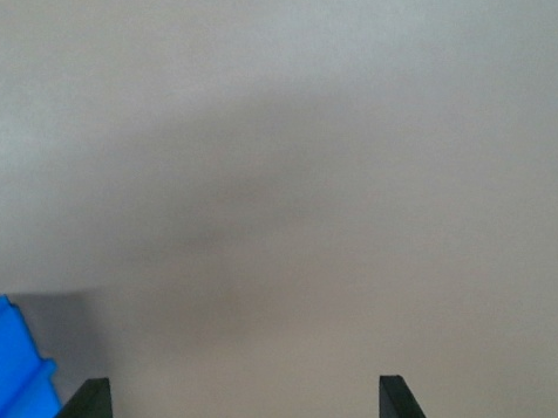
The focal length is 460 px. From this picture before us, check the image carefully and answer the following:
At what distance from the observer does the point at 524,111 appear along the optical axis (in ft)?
1.762

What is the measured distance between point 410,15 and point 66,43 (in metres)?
0.399

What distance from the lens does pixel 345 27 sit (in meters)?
0.516

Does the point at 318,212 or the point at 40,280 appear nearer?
the point at 318,212

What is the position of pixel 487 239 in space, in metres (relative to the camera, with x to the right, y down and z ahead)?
(0.271, 0.040, 0.590)

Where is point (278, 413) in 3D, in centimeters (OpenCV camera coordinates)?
(-0.1, 31.8, 69.4)

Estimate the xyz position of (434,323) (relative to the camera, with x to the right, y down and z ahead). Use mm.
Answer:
(217, 161, 632)

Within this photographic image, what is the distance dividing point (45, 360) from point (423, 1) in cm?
71.0

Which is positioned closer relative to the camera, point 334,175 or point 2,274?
point 334,175

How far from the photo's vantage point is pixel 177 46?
529 millimetres

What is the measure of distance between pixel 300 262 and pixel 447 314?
218 millimetres

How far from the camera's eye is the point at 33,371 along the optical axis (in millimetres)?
645

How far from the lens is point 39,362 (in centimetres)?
66.5

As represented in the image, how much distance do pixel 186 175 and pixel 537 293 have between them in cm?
49.5

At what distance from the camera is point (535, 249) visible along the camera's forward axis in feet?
1.941

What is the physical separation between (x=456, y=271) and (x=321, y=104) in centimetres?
28.6

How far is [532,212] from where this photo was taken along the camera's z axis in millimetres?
576

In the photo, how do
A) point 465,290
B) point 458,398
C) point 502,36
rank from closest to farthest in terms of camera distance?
point 502,36 < point 465,290 < point 458,398

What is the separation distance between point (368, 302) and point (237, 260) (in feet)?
0.624

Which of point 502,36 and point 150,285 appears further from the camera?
point 150,285

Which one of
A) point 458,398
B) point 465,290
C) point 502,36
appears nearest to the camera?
point 502,36

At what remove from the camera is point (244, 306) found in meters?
0.635

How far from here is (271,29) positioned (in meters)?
0.520
